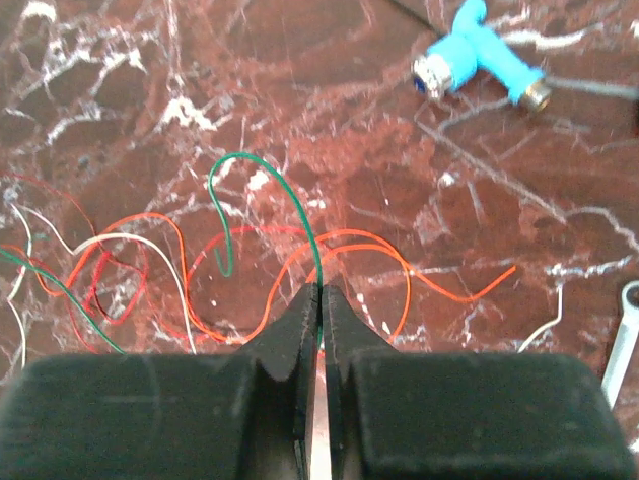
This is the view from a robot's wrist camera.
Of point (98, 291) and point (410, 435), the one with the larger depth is point (98, 291).
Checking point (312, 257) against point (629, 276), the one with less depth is point (629, 276).
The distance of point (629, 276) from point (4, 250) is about 0.63 metres.
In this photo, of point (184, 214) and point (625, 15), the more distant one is point (184, 214).
